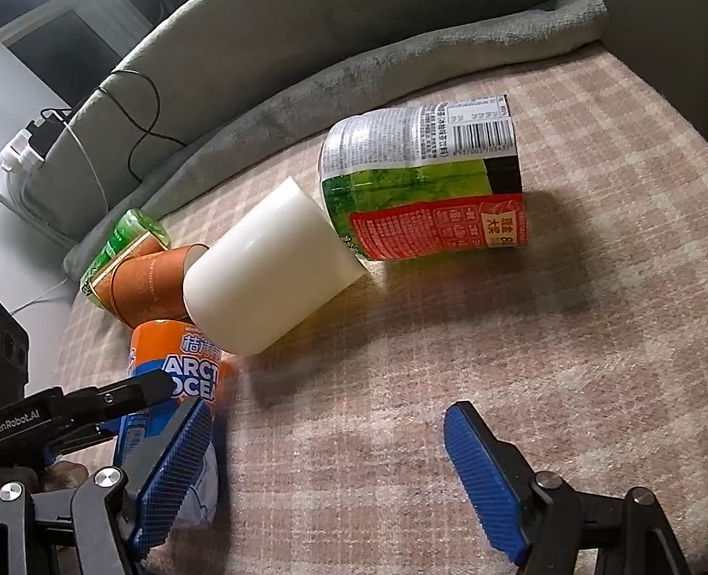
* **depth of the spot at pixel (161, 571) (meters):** 0.170
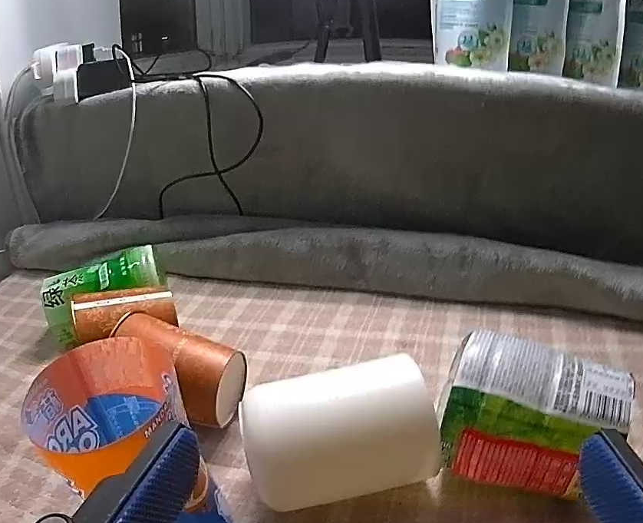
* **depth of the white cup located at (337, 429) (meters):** 0.212
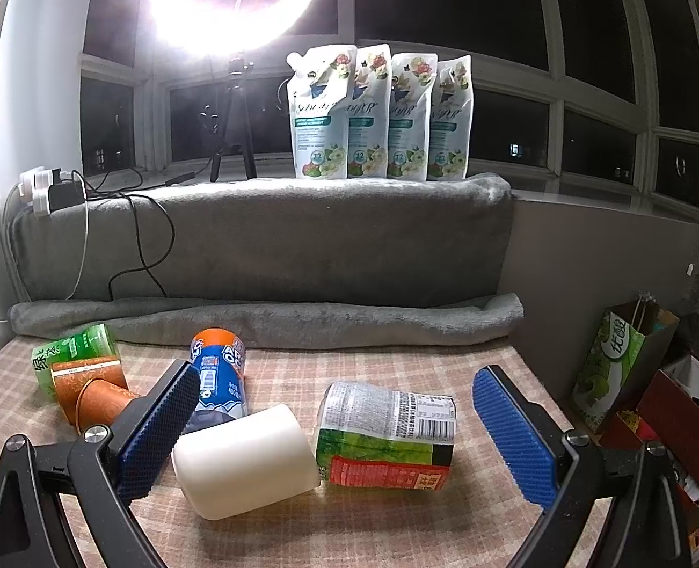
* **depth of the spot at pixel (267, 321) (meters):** 0.396
